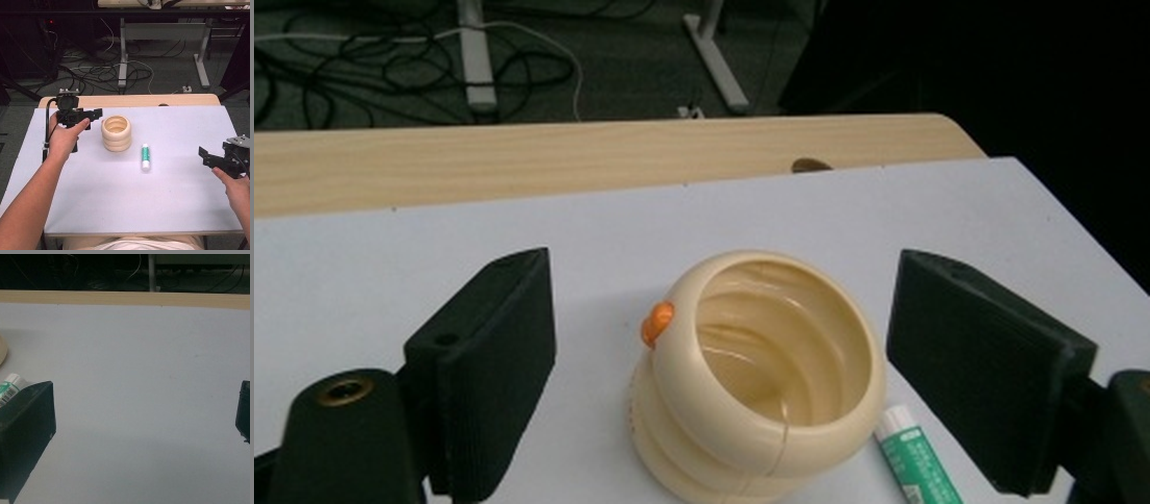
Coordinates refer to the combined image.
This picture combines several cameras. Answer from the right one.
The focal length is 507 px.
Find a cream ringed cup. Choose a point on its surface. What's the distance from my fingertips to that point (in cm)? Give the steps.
Where the fingertips would meet: at (736, 306), depth ≈ 11.2 cm
Cream ringed cup: at (756, 376), depth ≈ 28.4 cm
Forward = object depth - fingertip depth = 28.4 - 11.2 = 17.2 cm
Right of the fingertips ≈ 2.8 cm
Down from the fingertips ≈ 5.0 cm
Total distance = sqrt(forward^2 + right^2 + down^2) = sqrt(17.2^2 + 2.8^2 + 5.0^2) = 18.1 cm
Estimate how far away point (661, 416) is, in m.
0.213
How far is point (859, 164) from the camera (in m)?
0.496
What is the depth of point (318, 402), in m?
0.064
